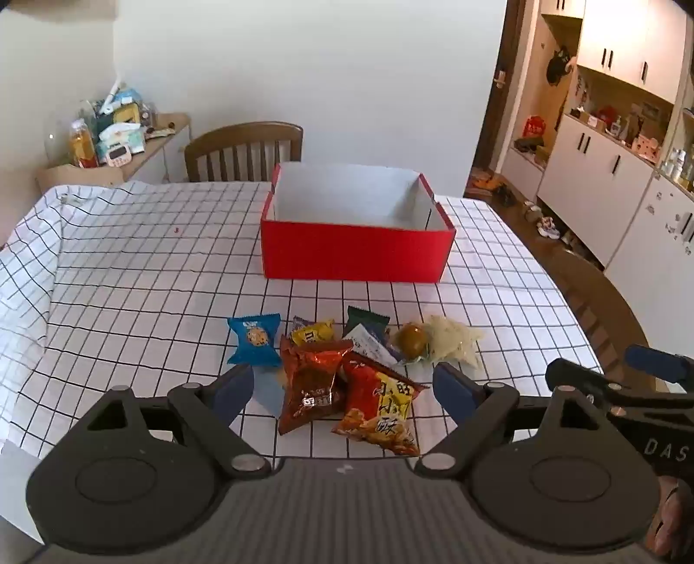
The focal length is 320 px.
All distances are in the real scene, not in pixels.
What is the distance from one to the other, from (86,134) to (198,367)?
78.8 cm

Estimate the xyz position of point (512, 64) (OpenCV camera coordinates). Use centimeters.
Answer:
(162.7, -215.3, 224.1)

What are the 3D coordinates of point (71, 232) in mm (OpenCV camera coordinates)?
(-623, -130, 540)

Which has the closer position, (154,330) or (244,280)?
(154,330)

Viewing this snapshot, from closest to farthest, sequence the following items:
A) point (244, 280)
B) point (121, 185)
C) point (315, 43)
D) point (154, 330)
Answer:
point (154, 330) < point (244, 280) < point (121, 185) < point (315, 43)

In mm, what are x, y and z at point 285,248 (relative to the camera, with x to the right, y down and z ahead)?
(-82, -58, 452)

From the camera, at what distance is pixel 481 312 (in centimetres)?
48.2

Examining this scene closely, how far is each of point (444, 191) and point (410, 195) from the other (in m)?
0.985

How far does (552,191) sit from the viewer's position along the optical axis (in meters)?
2.173

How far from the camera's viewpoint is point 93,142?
71.7 cm

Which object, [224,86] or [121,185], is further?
[224,86]

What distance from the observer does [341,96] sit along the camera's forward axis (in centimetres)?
114.7

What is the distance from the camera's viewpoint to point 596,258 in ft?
6.063

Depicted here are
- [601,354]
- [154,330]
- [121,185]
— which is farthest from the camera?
[121,185]

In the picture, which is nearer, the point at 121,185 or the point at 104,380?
the point at 104,380

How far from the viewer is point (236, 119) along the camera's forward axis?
3.833ft

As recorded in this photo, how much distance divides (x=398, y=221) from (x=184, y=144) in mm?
978

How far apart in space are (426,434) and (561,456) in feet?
1.017

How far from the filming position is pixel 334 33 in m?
0.955

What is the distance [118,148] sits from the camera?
0.724 metres

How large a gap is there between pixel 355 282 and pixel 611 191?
2164 mm

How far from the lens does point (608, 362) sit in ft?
1.690

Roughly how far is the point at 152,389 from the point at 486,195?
295.8 cm
